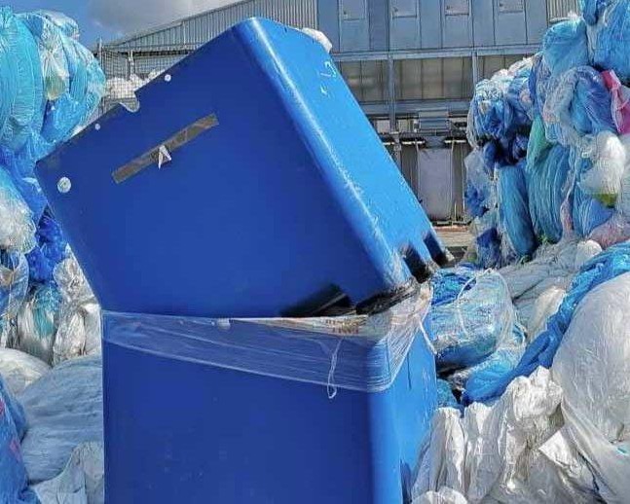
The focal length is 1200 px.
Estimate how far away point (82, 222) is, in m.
4.532
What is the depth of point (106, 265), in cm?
452.6
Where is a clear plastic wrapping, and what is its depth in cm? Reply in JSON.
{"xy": [286, 342], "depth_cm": 436.9}
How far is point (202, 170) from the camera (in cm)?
436.6
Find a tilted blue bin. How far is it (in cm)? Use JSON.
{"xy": [240, 188], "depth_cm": 433.0}
